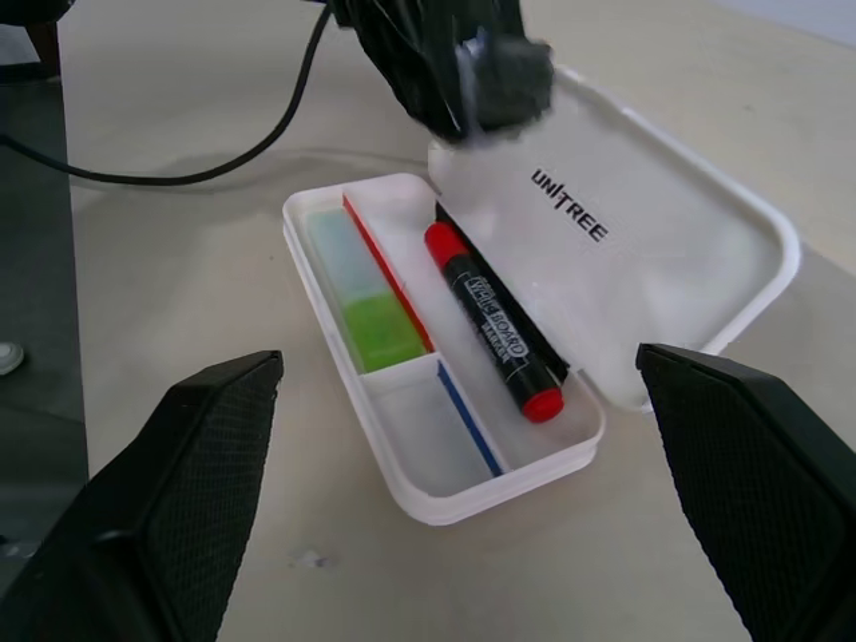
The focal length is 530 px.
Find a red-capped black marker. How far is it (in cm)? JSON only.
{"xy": [537, 393], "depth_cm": 19.0}
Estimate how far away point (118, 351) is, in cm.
22.4
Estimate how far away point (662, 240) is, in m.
0.18
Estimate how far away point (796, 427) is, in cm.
6.5
